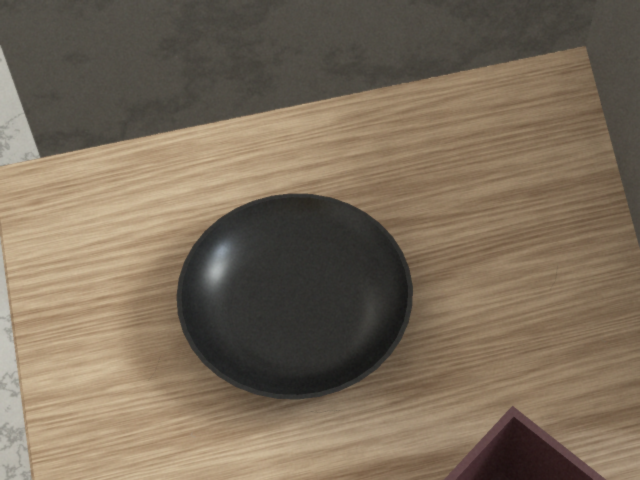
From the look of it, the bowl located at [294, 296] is 79.3 cm from the camera.
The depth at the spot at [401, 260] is 78.0 cm.
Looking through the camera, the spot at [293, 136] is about 86.3 cm away.
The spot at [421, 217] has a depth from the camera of 82.7 cm.
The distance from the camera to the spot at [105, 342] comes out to 78.3 cm.
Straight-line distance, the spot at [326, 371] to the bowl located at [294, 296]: 5.8 cm.
